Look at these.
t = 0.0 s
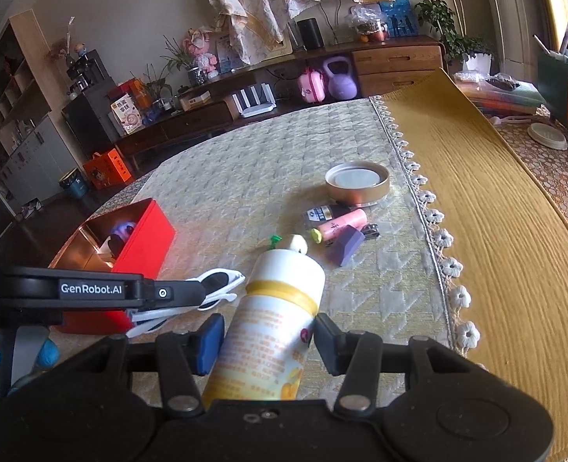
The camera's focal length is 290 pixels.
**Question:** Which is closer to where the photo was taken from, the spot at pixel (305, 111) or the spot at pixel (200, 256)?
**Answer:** The spot at pixel (200, 256)

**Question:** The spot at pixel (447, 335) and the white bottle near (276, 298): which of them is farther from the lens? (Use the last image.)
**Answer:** The spot at pixel (447, 335)

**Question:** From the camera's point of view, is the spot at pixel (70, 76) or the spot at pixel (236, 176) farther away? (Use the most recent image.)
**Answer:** The spot at pixel (70, 76)

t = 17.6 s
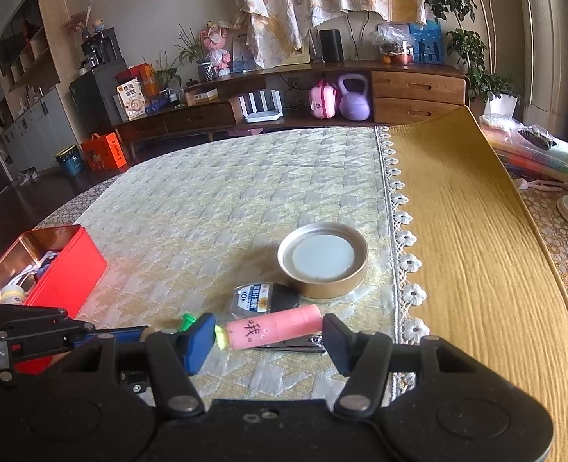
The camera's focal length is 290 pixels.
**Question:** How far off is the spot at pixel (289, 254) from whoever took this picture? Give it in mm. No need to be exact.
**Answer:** 245 millimetres

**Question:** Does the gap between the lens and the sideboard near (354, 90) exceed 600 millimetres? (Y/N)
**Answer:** Y

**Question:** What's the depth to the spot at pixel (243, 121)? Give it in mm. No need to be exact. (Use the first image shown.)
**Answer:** 1814 millimetres

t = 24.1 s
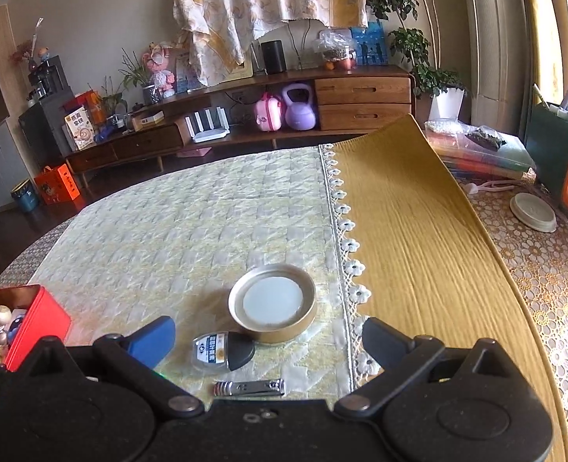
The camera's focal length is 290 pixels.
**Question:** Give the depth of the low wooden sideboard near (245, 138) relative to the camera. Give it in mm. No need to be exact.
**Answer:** 1623 millimetres

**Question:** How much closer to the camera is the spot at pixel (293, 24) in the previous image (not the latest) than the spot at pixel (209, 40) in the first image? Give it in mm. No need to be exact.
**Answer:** 313 millimetres

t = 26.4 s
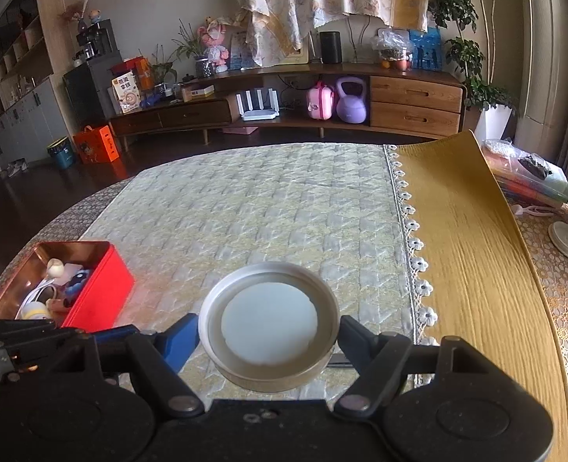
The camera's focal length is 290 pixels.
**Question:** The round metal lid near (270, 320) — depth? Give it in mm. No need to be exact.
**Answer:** 133 millimetres

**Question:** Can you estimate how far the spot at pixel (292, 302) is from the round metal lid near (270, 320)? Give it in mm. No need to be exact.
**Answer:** 14 millimetres

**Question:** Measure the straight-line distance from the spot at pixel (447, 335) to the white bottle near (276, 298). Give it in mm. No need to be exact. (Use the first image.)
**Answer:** 146 millimetres

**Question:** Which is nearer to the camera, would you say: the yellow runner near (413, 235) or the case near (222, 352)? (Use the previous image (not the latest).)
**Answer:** The case

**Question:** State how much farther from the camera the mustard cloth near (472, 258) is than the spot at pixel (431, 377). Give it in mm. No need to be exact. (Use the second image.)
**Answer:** 170 millimetres

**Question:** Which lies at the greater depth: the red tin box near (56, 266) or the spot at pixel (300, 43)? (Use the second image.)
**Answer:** The spot at pixel (300, 43)

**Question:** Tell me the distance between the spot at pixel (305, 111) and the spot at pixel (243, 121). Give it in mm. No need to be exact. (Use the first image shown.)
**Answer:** 1311 millimetres

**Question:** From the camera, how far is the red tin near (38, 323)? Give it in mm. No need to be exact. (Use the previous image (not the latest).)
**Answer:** 223 millimetres

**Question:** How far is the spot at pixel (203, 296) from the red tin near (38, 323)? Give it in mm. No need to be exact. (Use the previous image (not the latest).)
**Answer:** 199 millimetres

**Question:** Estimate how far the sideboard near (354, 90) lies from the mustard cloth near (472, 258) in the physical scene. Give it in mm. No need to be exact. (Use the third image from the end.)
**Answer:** 1453 millimetres

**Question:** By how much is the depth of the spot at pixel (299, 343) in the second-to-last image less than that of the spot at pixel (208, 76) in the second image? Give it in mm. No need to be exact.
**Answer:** 1465 millimetres

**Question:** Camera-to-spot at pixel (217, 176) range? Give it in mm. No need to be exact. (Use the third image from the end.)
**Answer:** 442 millimetres

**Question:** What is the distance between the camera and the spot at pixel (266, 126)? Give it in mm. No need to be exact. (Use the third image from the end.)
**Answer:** 1690 millimetres

